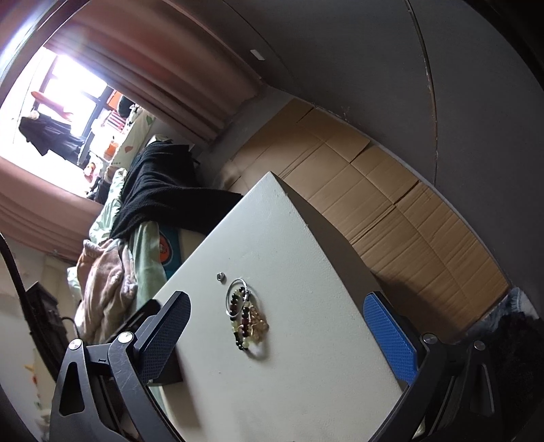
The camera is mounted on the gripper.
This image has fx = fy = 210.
[request] Guess how far the surface at <105, 172> is from the lens.
[A] 131.2 cm [B] 68.1 cm
[reply] A
[request] In this image, which is closer: the surface at <262, 401> or the surface at <425, 207>?
[A] the surface at <262, 401> [B] the surface at <425, 207>
[reply] A
[request] Checking: how far is the surface at <164, 354> from my camera right now?
[A] 11.6 cm [B] 7.6 cm
[reply] B
[request] The surface at <342, 351> or the surface at <130, 119>: which one is farther away from the camera?
[A] the surface at <342, 351> [B] the surface at <130, 119>
[reply] B
[request] In three-dimensional space, how far apart are the surface at <105, 172> and the surface at <164, 354>?
[A] 356.9 cm [B] 196.6 cm
[reply] B
[request] depth of the surface at <215, 380>
[A] 36.1 cm [B] 23.4 cm
[reply] B
[request] how far is the surface at <342, 351> from the surface at <130, 119> in real life
[A] 120.8 cm [B] 53.0 cm [C] 182.3 cm [D] 80.0 cm
[reply] C
[request] From the surface at <215, 380>, how far is the surface at <262, 401>?
[A] 8.7 cm [B] 18.6 cm
[reply] A
